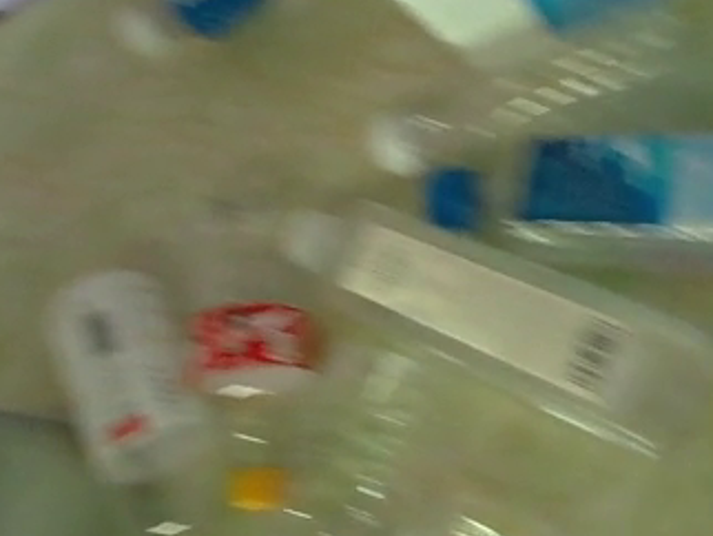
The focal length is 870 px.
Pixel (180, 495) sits 44.3 centimetres from the camera.
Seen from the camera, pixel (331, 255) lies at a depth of 42.8 centimetres.
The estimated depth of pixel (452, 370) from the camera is 42.9 centimetres.
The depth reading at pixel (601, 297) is 35.3 centimetres.
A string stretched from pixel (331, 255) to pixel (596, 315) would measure 13.7 centimetres.
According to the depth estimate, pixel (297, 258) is 44.4 centimetres from the camera.
